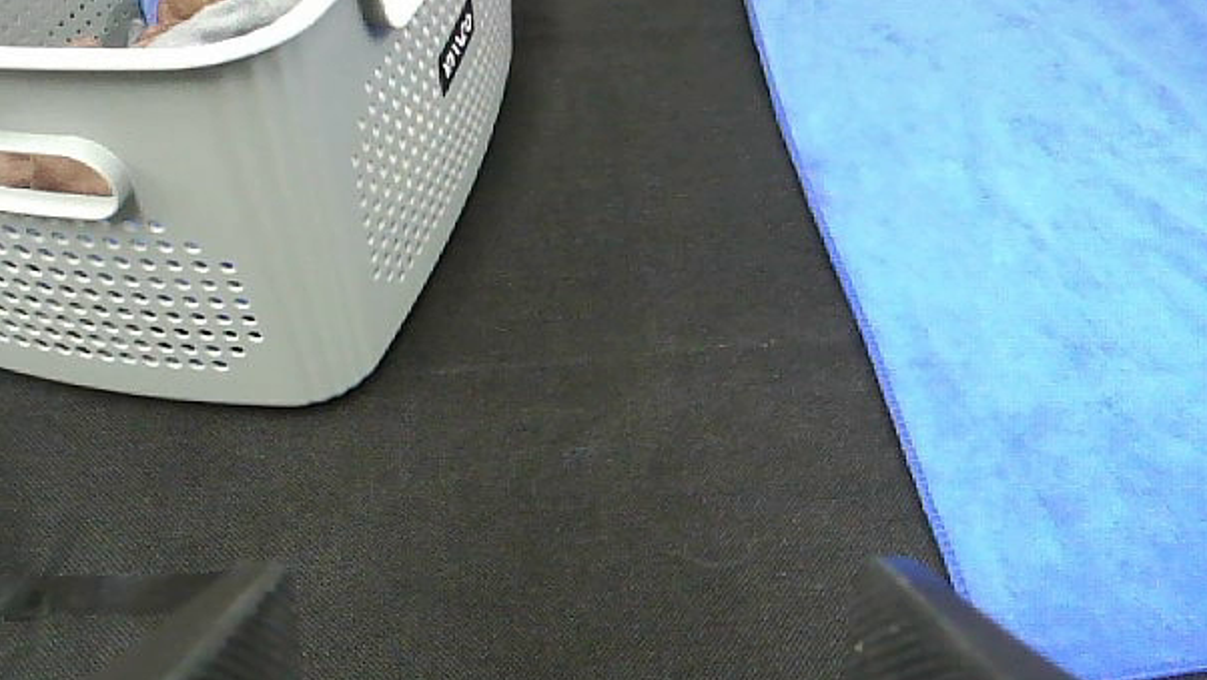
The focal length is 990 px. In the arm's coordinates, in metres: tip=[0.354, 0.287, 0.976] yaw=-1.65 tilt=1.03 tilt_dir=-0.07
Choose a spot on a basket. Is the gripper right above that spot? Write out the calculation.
Basket: at (235, 235)
Where the gripper would land: below the picture
Gap right in the picture ≈ -0.113 m
Gap up in the picture ≈ 0.197 m
Picture right, in the arm's axes = (cos(yaw), sin(yaw)) = (cos(-1.65), sin(-1.65)) = (-0.079, -0.997)
Picture up, in the arm's axes = (-sin(yaw), cos(yaw)) = (0.997, -0.079)
Move = gap right × picture right + gap up × picture up = -0.113 × (-0.079, -0.997) + 0.197 × (0.997, -0.079) = (0.205, 0.097) m
New position = tip + move = (0.354, 0.287) + (0.205, 0.097) = (0.559, 0.384) m
Length of the move = √(0.205² + 0.097²) = 0.227 m
Lined up (within 0.02 m)? 0.227 ≥ 0.02, so no
